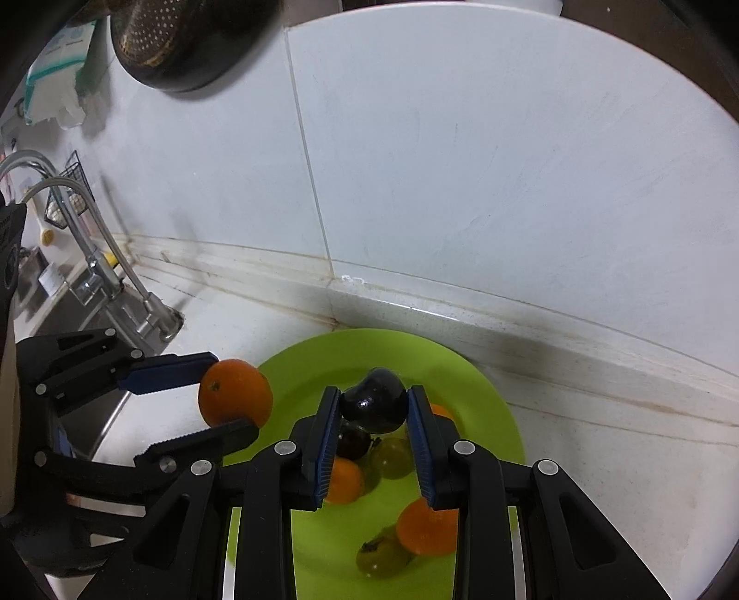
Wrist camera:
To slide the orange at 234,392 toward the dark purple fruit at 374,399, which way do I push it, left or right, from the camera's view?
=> right
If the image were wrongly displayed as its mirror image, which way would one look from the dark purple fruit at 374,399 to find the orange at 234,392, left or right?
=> right
